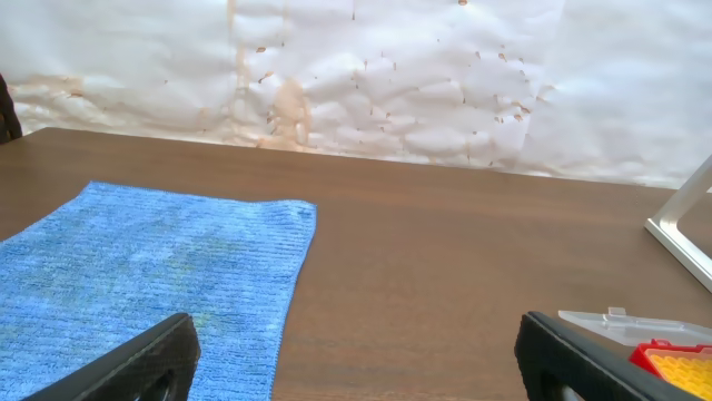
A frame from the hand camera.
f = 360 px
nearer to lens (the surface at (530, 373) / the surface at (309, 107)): surface at (530, 373)
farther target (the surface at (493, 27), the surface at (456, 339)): surface at (493, 27)
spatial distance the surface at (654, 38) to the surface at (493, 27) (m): 0.239
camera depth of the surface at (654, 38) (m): 0.528
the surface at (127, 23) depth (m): 0.546
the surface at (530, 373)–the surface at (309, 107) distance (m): 0.556
